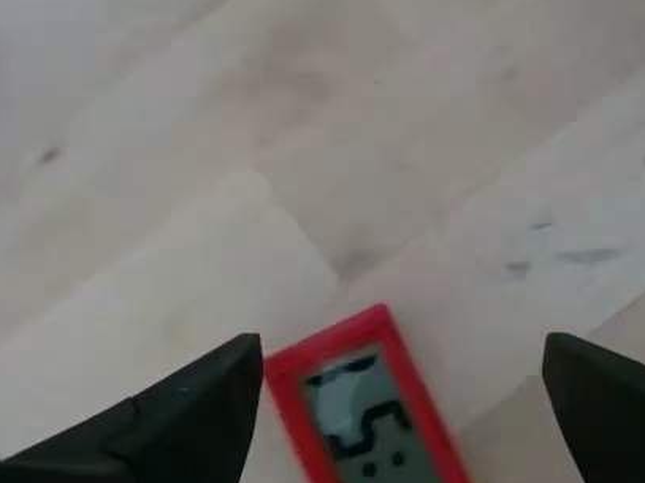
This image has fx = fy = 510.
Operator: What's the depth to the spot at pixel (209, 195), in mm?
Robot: The spot at pixel (209, 195) has a depth from the camera of 149 millimeters.
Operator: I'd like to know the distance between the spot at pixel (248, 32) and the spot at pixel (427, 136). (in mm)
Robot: The Euclidean distance from the spot at pixel (248, 32) to the spot at pixel (427, 136) measures 63 millimeters.
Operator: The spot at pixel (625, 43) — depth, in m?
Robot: Measured from the camera, the spot at pixel (625, 43) is 0.140 meters away.
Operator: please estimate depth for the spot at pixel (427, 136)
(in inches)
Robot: In camera coordinates, the spot at pixel (427, 136) has a depth of 5.6 inches.
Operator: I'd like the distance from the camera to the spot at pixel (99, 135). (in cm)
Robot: The spot at pixel (99, 135) appears at a camera distance of 15.7 centimeters.
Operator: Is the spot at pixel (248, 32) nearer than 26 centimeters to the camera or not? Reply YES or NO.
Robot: YES
